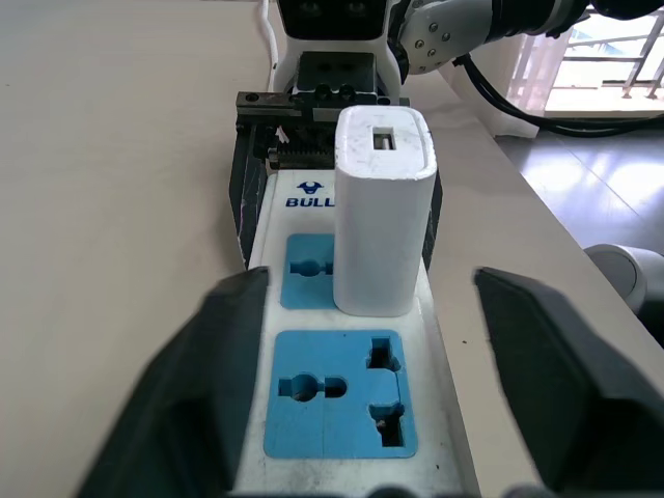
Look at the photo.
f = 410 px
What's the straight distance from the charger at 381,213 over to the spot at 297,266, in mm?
Close to 48 mm.

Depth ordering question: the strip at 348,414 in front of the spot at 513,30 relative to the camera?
Yep.

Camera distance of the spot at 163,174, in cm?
Close to 24.6 cm.

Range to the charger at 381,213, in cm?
Looks like 10.0 cm.

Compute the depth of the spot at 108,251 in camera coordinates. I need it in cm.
19.4 cm from the camera.

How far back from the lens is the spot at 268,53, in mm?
Estimated at 426 mm.

